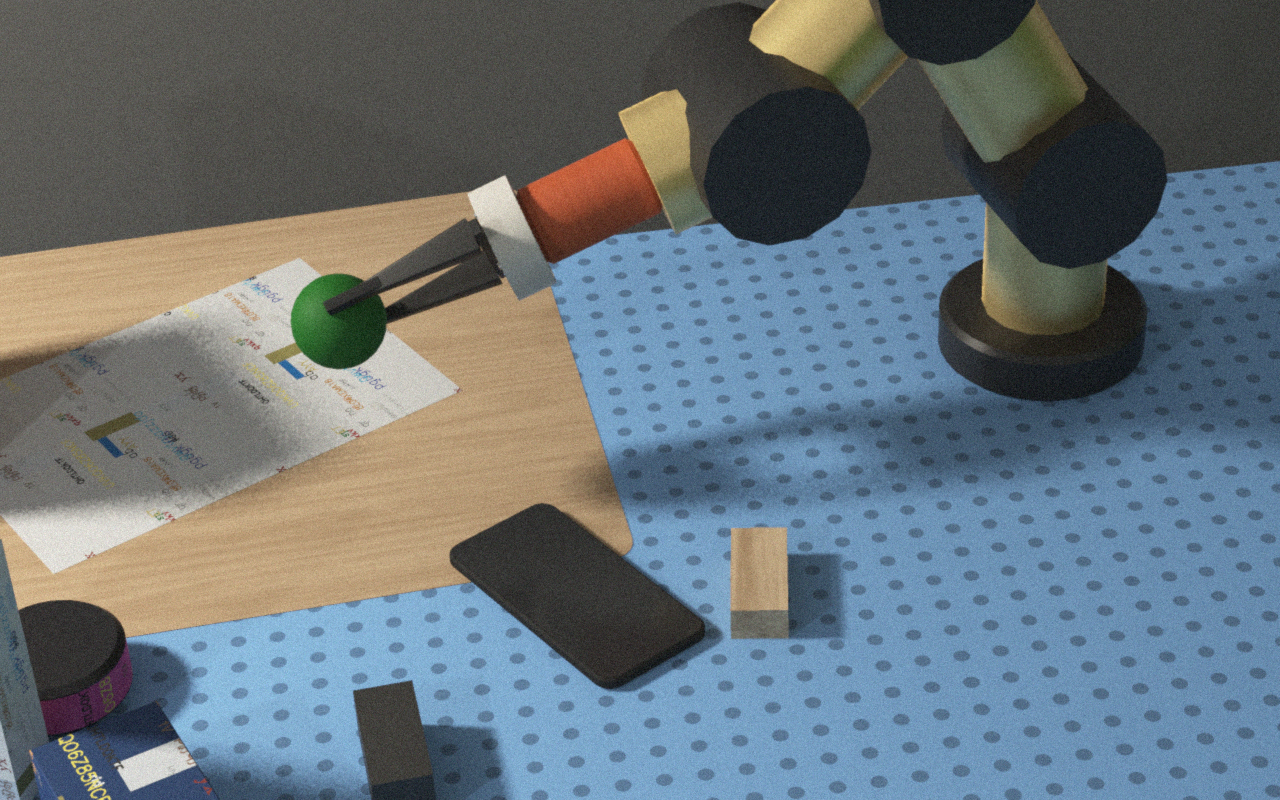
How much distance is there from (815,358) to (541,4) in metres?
0.55

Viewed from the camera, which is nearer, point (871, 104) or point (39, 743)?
point (39, 743)

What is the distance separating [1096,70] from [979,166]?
669mm

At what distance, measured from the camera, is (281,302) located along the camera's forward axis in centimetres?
181.4

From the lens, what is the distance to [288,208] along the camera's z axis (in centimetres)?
222.7

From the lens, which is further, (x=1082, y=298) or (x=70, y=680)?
(x=1082, y=298)

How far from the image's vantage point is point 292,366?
1.75m

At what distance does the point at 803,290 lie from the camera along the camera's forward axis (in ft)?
5.91

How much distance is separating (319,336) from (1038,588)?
446mm

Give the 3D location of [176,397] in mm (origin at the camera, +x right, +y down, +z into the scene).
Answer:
(-306, -2, 1727)

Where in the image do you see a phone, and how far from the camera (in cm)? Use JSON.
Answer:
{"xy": [577, 595], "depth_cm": 153.4}

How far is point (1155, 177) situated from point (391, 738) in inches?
23.31

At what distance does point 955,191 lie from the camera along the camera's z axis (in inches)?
91.15

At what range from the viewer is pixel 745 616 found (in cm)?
150.0

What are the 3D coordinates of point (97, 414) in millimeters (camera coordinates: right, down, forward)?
(-356, 9, 1715)

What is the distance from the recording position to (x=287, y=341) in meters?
1.77

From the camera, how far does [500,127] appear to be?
221.2 cm
